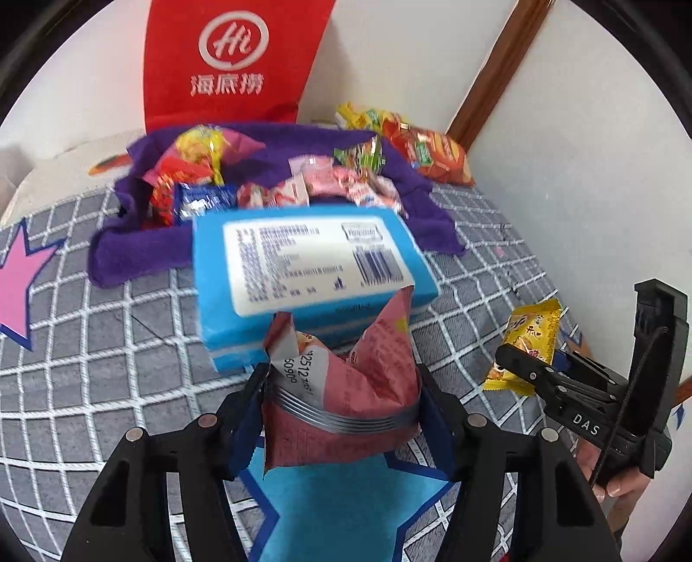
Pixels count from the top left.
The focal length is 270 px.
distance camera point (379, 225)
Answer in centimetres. about 18.9 centimetres
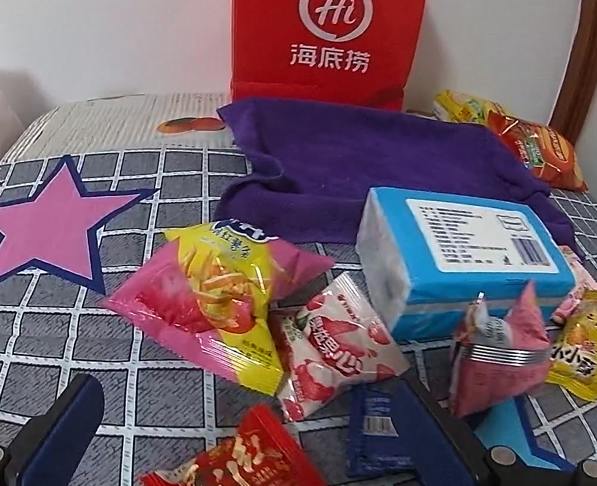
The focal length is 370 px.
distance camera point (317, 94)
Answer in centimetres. about 43.2 centimetres
